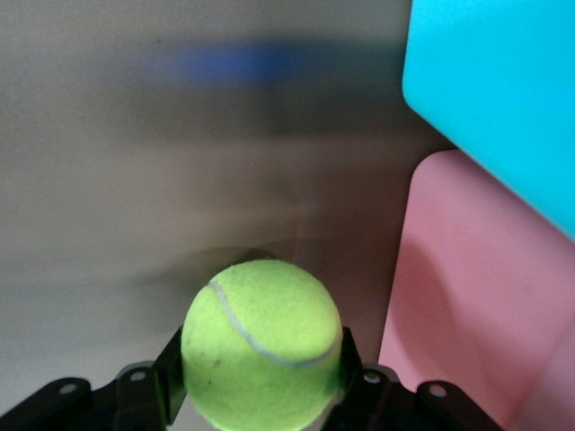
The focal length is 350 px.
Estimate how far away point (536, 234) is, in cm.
8.9
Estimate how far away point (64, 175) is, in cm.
11.6
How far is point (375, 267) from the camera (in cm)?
17.5
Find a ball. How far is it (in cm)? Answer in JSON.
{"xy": [261, 344], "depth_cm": 11.7}
